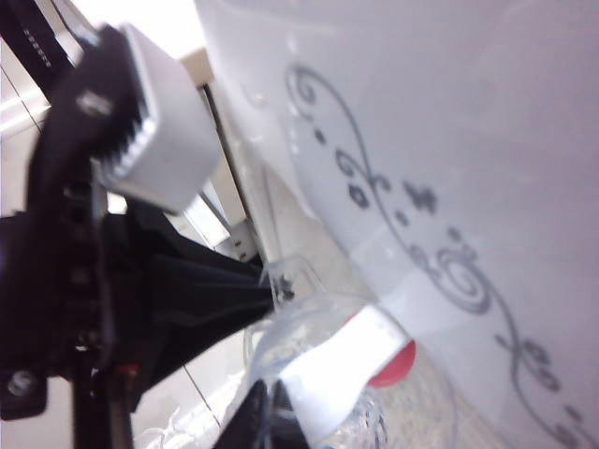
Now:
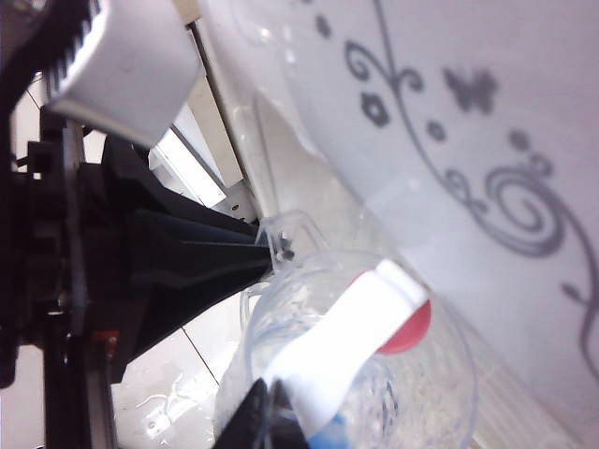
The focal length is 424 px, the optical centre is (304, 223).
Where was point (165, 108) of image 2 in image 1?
[194, 184]
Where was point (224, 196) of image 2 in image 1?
[228, 235]
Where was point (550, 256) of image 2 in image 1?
[484, 314]
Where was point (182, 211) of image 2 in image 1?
[195, 256]
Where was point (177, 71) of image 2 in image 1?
[205, 157]
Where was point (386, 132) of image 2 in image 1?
[367, 212]
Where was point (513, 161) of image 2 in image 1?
[452, 247]
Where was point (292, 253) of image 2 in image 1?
[292, 294]
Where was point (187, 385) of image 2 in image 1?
[184, 419]
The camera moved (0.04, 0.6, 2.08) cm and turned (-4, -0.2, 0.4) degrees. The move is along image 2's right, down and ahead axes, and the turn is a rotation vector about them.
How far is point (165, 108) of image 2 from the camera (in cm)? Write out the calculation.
Match in image 1: (194, 184)
Lens distortion: small
Corrected for the turn = (194, 184) rotated by (4, 0.2, -0.4) degrees = (194, 155)
Parallax in y = 155 - 108 = 47 px
Pixels from centre = 155 - 223 = -68 px
Depth = (focal length * move down - pixels from centre * move ahead) / parallax = (424 * 0.6 - (-68) * 2.08) / 47 = (254.4 - (-141.44)) / 47 = 395.84 / 47 = 8.4 cm
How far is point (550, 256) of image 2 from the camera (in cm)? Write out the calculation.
Match in image 1: (484, 314)
Lens distortion: small
Corrected for the turn = (484, 314) rotated by (4, 0.2, -0.4) degrees = (484, 282)
Parallax in x = 484 - 550 = -66 px
Pixels from centre = 484 - 304 = 180 px
Depth = (focal length * move right - pixels from centre * move ahead) / parallax = (424 * 0.04 - 180 * 2.08) / (-66) = (16.96 - 374.4) / (-66) = -357.44 / (-66) = 5.4 cm
